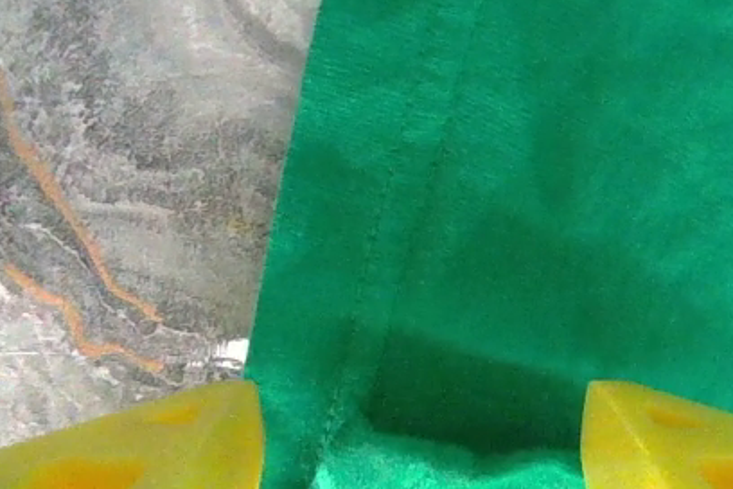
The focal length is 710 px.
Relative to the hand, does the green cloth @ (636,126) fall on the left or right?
The green cloth @ (636,126)? right.

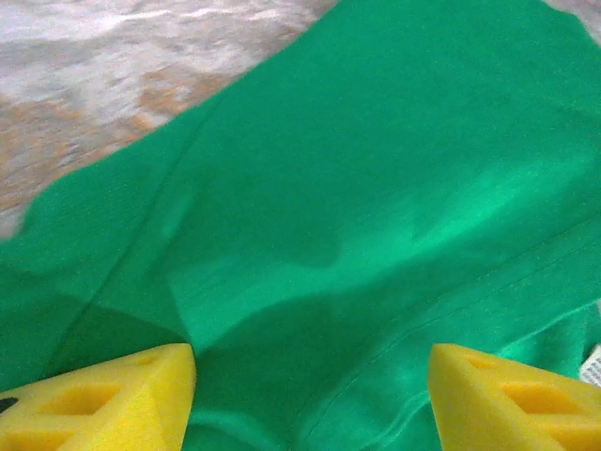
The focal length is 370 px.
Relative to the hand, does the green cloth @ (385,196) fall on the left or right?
The green cloth @ (385,196)? right.

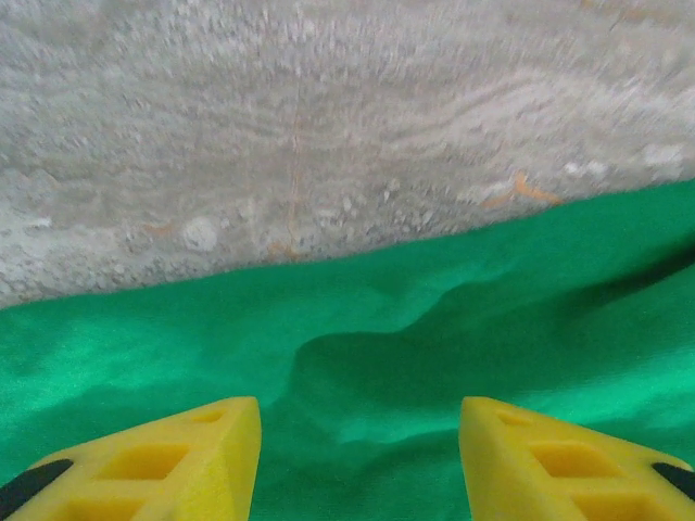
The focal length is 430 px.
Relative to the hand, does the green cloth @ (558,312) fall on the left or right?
The green cloth @ (558,312)? right.

